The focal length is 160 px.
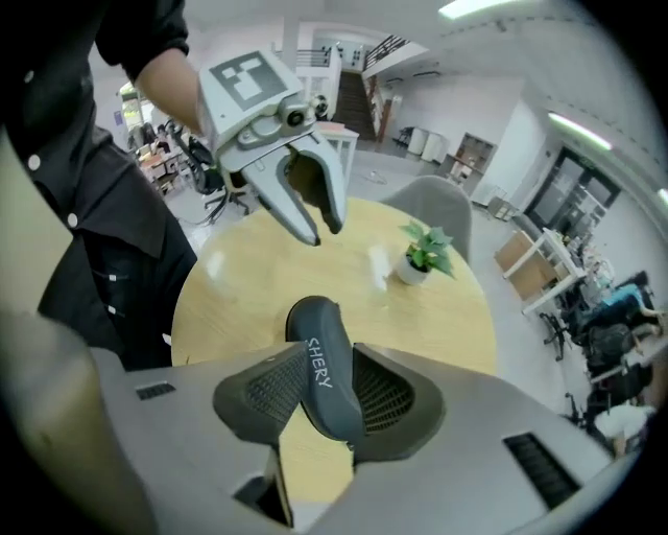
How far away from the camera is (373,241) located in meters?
0.331

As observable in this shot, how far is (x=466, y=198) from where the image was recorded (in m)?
0.478

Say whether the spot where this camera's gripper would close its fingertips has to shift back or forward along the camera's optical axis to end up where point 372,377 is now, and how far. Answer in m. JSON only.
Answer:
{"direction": "back", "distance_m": 0.031}

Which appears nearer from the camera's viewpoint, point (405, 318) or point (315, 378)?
point (315, 378)

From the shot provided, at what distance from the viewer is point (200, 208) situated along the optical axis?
176.0 cm

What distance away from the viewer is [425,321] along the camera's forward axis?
0.227 metres

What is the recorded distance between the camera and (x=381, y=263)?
0.295 metres

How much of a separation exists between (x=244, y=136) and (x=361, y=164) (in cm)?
345.1

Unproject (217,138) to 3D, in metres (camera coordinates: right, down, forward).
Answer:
(-0.092, -0.102, 0.089)

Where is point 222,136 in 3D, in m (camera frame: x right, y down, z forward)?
(-0.088, -0.105, 0.091)

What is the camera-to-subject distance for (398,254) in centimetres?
31.5

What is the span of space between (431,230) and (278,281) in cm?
27.6

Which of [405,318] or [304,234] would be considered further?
[405,318]

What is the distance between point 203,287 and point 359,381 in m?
0.282

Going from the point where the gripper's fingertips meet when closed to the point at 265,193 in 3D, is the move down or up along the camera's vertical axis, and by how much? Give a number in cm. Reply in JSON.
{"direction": "up", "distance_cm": 11.8}

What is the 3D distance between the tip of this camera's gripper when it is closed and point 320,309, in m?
0.068

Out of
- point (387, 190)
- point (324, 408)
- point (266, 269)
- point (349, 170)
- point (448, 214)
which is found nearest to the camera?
point (324, 408)

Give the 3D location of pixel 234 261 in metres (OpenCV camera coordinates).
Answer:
(-0.182, -0.007, 0.268)

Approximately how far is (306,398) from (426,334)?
19.5 centimetres

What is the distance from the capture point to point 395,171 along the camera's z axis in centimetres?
294.2

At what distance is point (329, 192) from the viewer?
0.526 ft

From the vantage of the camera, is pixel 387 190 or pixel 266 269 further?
pixel 387 190

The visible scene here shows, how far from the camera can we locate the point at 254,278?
0.251 metres

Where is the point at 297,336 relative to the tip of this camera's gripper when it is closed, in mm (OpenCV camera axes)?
(-28, 22, 47)

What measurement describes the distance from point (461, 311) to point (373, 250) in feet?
0.697

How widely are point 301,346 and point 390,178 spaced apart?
327.9 centimetres

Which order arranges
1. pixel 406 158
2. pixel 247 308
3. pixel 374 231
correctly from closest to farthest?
pixel 247 308, pixel 374 231, pixel 406 158
